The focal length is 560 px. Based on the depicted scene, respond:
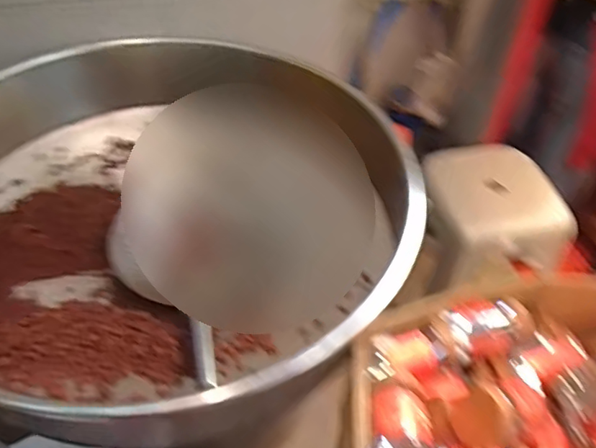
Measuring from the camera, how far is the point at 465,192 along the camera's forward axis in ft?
4.095

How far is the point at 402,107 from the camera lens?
4.485 ft

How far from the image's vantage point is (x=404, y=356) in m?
0.808

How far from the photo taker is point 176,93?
53.82 inches

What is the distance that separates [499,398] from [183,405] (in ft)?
1.298

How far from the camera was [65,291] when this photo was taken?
1.045 m

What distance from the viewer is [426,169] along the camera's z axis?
1283 millimetres

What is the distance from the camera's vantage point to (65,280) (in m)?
1.069

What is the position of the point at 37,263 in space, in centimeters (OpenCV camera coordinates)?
(-47.5, 7.6, 106.5)

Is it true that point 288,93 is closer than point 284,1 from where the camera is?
Yes

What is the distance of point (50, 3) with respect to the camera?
1.118 m

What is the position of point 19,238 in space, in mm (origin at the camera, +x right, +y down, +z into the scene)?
(-511, 30, 1081)

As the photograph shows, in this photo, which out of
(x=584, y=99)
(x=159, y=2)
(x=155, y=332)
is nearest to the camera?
(x=155, y=332)

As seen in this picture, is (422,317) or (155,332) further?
(155,332)

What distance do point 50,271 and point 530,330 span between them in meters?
0.860

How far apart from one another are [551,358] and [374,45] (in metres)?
0.778

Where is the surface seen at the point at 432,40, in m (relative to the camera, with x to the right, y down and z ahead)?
(0.328, -0.436, 1.351)

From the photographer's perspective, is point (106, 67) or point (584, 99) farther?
point (584, 99)

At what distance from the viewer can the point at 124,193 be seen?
120.8 centimetres

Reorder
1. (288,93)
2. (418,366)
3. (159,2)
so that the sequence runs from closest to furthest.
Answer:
(418,366)
(288,93)
(159,2)

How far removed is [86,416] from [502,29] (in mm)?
1156

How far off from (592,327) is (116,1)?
3.694 feet

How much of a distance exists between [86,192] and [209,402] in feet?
2.217
